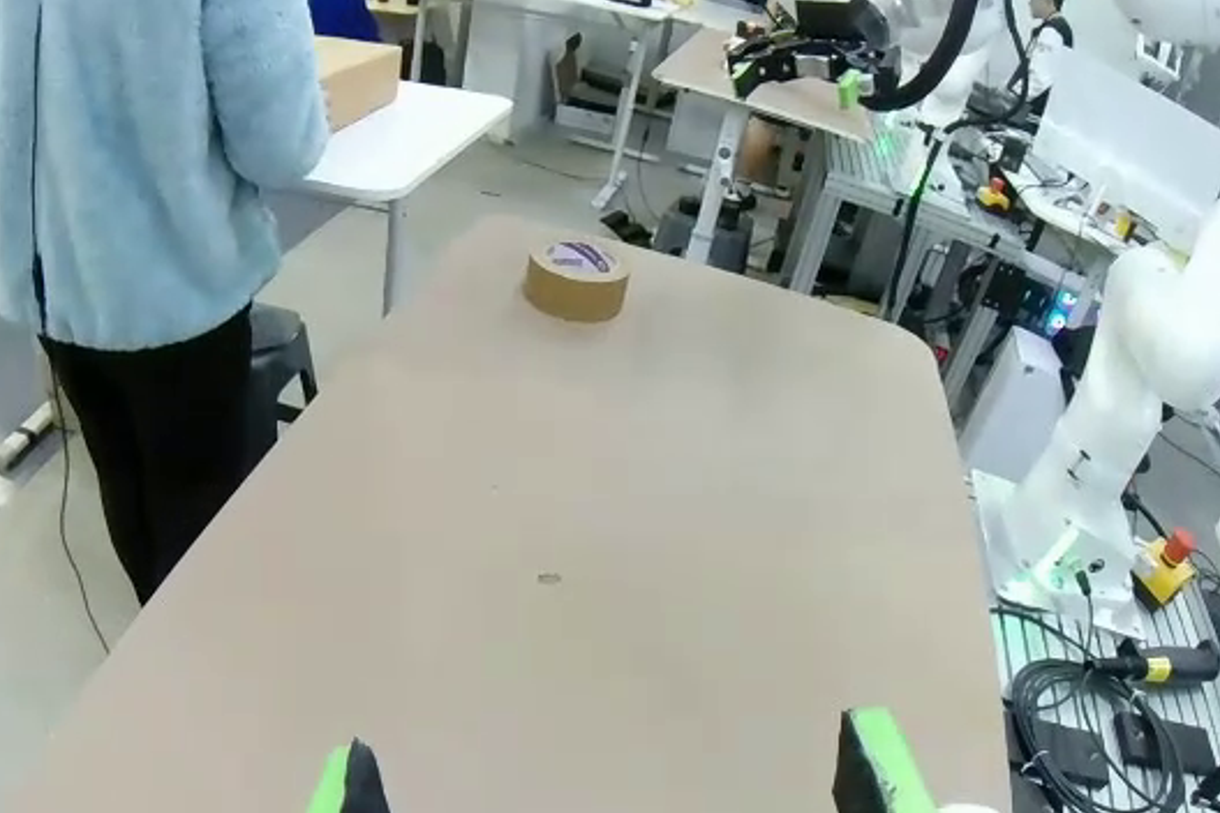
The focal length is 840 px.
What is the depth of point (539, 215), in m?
3.18
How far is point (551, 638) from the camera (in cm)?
54.1
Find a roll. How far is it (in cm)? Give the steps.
Position in the image: (576, 280)
Edge pixels: (527, 268), (624, 291)
Size in pixels = sqrt((624 - 527)**2 + (291 - 268)**2) = 100 px
Physical size ~ 10.3 cm
Depth = focal length * physical size / size in pixels = 840 * 10.3 / 100 = 86.5 cm
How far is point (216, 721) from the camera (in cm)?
45.2
